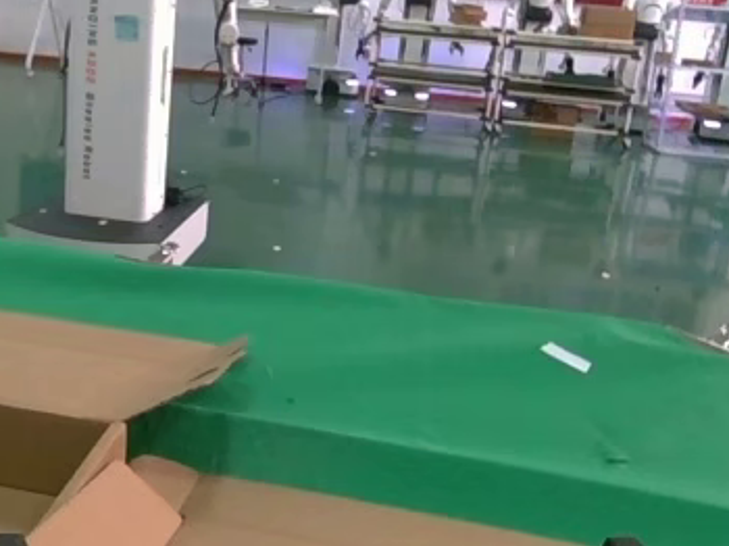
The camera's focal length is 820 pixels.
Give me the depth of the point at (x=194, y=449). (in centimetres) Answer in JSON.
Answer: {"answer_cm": 50.6}
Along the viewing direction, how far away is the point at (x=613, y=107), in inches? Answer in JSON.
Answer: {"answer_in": 232.3}
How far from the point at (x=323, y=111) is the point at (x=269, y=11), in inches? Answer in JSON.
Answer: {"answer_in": 37.3}
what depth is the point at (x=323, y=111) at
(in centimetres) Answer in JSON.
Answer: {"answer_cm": 590.7}
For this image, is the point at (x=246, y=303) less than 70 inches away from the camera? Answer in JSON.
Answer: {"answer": true}
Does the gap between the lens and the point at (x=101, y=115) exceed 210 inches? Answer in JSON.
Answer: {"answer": false}
